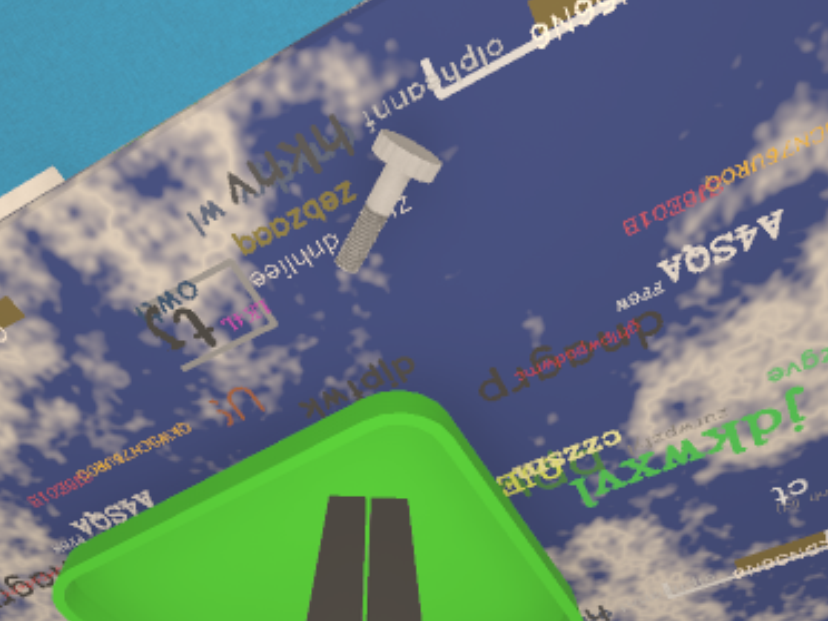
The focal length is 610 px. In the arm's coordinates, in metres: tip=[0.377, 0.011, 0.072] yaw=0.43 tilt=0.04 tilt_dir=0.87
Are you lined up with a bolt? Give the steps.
Bolt: pixel (386, 192)
Going straight down, the gripper lands at: (363, 259)
Error right in the image: about 0.005 m
Error up in the image: about 0.026 m
Image right, in the arm's axes = (cos(yaw), sin(yaw)) = (cos(0.43), sin(0.43)) = (0.909, 0.417)
Image up, in the arm's axes = (-sin(yaw), cos(yaw)) = (-0.417, 0.909)
Move = error right * image right + error up * image up = 0.005 * (0.909, 0.417) + 0.026 * (-0.417, 0.909) = (-0.006, 0.026) m
Target = tip + move = (0.377, 0.011) + (-0.006, 0.026) = (0.371, 0.037) m
Distance to move = sqrt((-0.006)^2 + 0.026^2) = 0.027 m
Lined up (within 0.02 m)? 0.027 >= 0.02, so no
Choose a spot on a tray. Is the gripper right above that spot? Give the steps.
Tray: pixel (259, 557)
Going straight down, the gripper lands at: (363, 259)
Error right in the image: about -0.040 m
Error up in the image: about -0.132 m
Image right, in the arm's axes = (cos(yaw), sin(yaw)) = (cos(0.43), sin(0.43)) = (0.909, 0.417)
Image up, in the arm's axes = (-sin(yaw), cos(yaw)) = (-0.417, 0.909)
Move = error right * image right + error up * image up = -0.040 * (0.909, 0.417) + (-0.132) * (-0.417, 0.909) = (0.019, -0.137) m
Target = tip + move = (0.377, 0.011) + (0.019, -0.137) = (0.396, -0.126) m
Distance to move = sqrt(0.019^2 + (-0.137)^2) = 0.138 m
Lined up (within 0.02 m)? 0.138 >= 0.02, so no
